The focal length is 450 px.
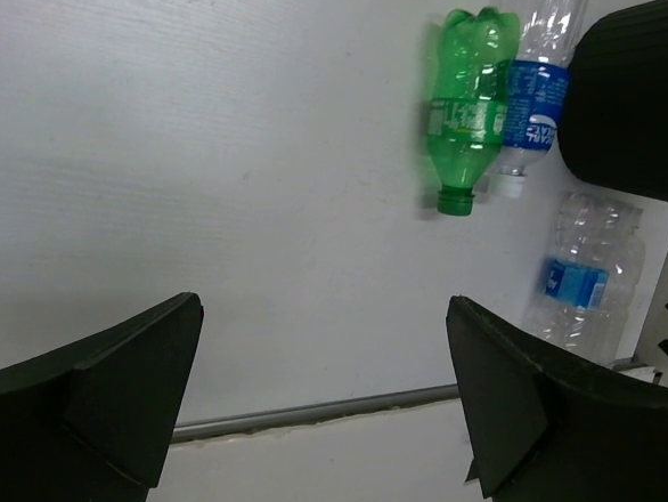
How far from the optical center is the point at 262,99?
318mm

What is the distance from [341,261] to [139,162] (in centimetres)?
17.8

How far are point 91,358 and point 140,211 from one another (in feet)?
0.759

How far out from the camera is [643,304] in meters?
0.666

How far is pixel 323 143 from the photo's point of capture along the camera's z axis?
34.9 cm

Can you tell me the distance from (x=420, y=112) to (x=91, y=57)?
0.812 ft

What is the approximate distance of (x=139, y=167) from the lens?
0.294m

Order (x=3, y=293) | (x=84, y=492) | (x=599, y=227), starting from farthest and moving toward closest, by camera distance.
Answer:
(x=599, y=227), (x=3, y=293), (x=84, y=492)

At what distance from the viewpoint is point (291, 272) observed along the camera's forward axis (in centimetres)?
36.8

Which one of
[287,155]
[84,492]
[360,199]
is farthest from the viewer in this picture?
[360,199]

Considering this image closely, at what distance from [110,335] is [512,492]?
0.096m

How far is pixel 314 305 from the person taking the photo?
15.27 inches

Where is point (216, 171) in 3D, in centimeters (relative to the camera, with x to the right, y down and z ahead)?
(-8.3, -5.6, 31.7)

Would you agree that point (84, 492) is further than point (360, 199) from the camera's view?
No

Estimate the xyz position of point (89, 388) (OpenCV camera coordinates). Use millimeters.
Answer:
(-48, 27, 87)

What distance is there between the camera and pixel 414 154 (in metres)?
0.392

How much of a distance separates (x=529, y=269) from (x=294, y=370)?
0.296 metres

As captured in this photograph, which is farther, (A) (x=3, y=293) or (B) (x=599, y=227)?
(B) (x=599, y=227)

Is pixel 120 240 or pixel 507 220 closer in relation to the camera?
pixel 120 240

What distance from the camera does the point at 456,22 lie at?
343 millimetres

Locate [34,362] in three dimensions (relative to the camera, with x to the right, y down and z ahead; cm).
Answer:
(-6.0, 2.2, 8.9)

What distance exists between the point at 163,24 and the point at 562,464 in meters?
0.306

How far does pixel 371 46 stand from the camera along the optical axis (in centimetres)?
34.5
